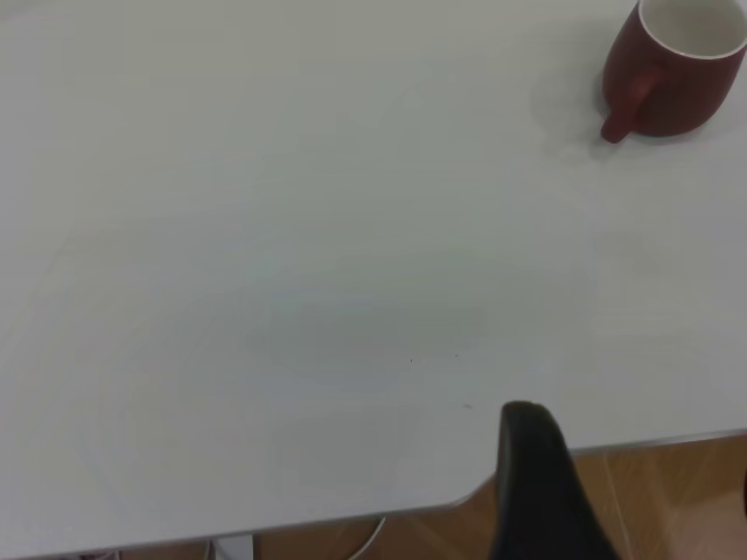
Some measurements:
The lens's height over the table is 470 millimetres.
